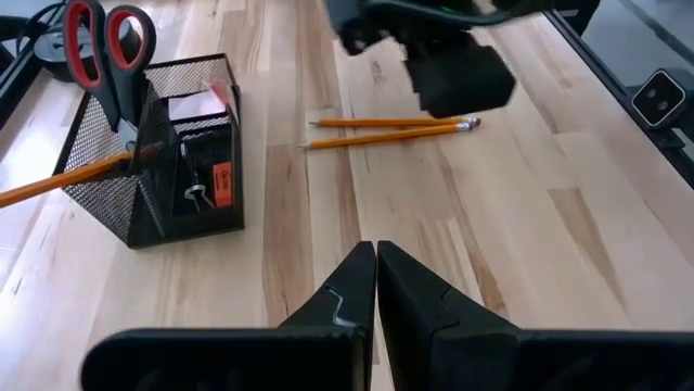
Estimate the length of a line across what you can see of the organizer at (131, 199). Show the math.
Real span ≈ 12.3 cm
Opposite edges: (144, 99), (168, 241)
Apparent span = √((168 - 144)² + (241 - 99)²) = 144 px
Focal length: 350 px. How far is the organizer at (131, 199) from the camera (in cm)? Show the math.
Depth = focal length · real span / apparent span = 350 · 12.3 / 144 = 29.9 cm
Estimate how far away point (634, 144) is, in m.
0.36
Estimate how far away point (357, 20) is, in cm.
26.2
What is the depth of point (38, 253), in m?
0.32
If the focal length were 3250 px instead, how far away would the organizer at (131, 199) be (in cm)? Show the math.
Depth = focal length · real span / apparent span = 3250 · 12.3 / 144 = 277.6 cm
